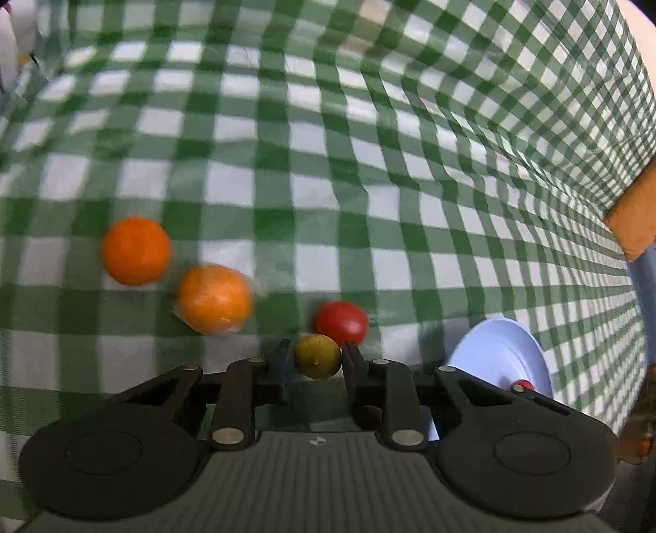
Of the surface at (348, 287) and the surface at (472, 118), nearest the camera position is the surface at (348, 287).
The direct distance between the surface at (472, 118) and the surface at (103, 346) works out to 52.5 cm.
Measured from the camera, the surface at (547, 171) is 49.4 cm away.
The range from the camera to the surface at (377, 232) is 23.6 cm.
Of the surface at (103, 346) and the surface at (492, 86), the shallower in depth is the surface at (103, 346).
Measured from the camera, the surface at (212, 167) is 19.5 cm away.
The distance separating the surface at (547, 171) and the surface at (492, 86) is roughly 28.2 cm.
